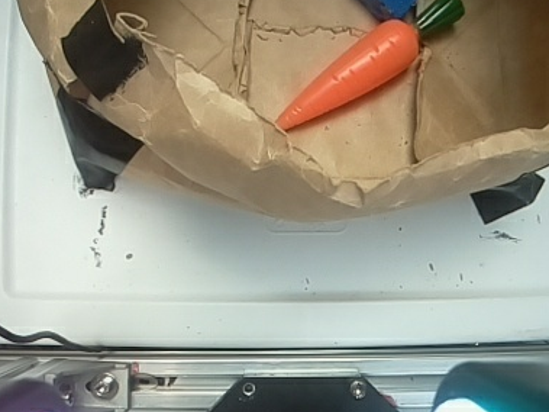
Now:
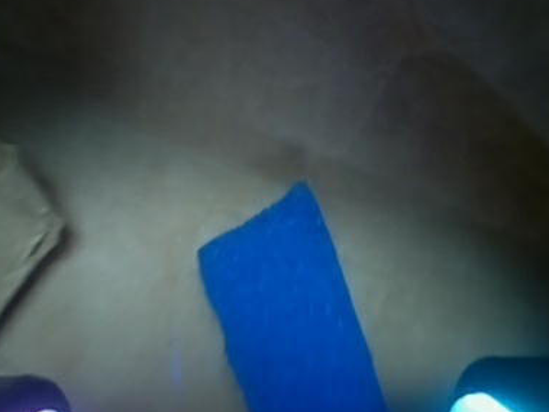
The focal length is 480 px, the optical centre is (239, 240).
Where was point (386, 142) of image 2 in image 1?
out of view
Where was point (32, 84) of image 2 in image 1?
out of view
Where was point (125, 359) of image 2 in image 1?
[301, 1]
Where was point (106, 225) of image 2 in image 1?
out of view
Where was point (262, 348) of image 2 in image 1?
out of view
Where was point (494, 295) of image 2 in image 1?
out of view
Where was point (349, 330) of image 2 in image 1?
out of view
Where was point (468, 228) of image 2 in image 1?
out of view
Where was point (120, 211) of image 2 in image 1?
out of view
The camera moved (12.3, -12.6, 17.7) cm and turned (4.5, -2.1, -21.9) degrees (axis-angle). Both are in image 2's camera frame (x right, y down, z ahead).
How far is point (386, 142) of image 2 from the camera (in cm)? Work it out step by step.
Same point in image 1: out of view, so can't triangulate
Depth by eye: about 10.6 cm
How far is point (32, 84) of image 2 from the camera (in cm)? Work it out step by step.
Same point in image 1: out of view, so can't triangulate
Depth by eye: about 12.1 cm
